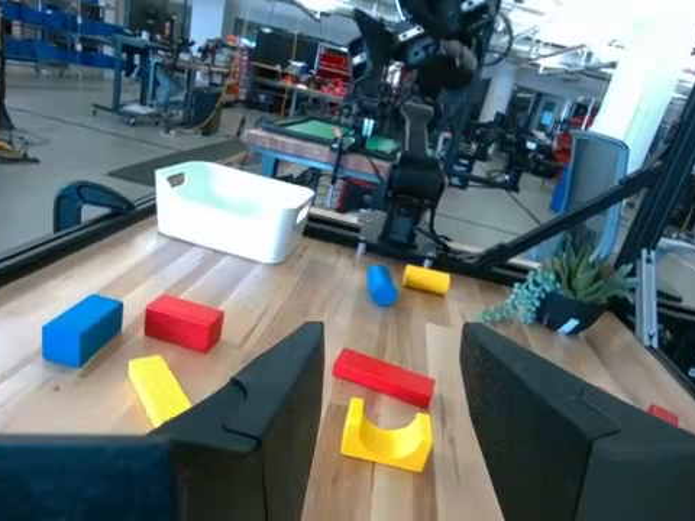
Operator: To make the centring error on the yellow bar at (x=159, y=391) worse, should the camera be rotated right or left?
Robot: Right.
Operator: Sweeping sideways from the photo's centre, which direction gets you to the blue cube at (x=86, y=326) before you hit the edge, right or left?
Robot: Left.
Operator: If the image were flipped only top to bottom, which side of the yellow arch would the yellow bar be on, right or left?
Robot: Left.
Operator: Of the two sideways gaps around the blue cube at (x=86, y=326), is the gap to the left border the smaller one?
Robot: Yes.
